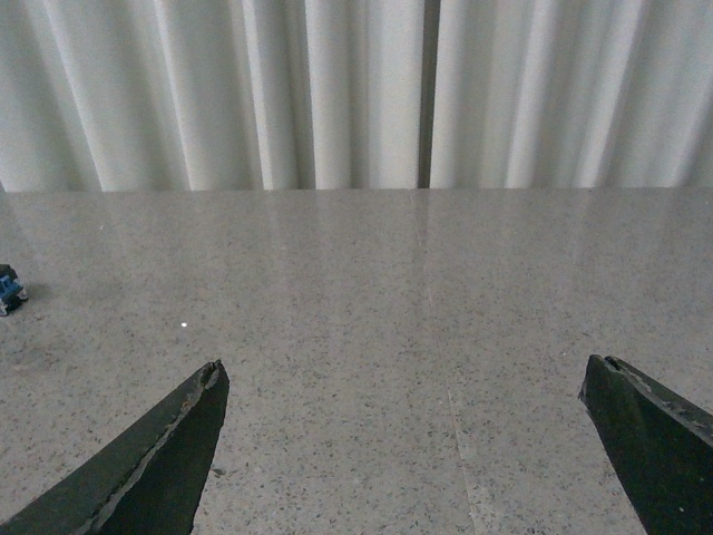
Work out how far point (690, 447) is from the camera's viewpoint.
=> Close to 72 millimeters.
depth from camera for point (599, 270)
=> The camera is 463 millimeters from point (599, 270).
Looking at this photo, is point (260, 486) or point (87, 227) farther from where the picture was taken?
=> Point (87, 227) sits farther back.
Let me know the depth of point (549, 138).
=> About 668 millimeters from the camera.
